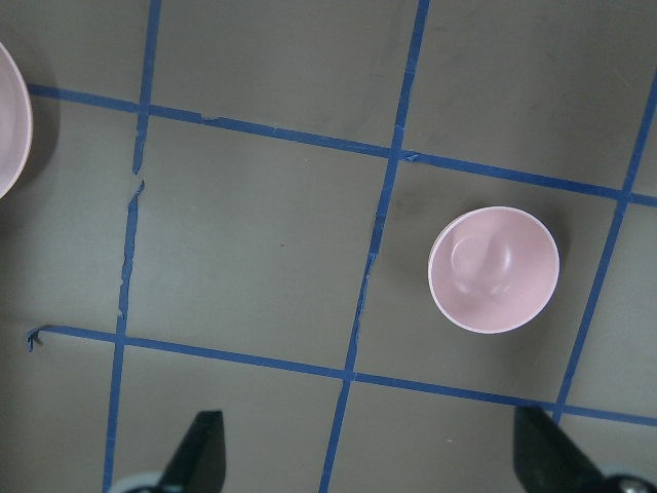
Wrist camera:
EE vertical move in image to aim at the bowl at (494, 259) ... Up.
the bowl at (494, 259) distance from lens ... 481 millimeters.
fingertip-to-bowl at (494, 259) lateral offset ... 150 millimeters to the right.
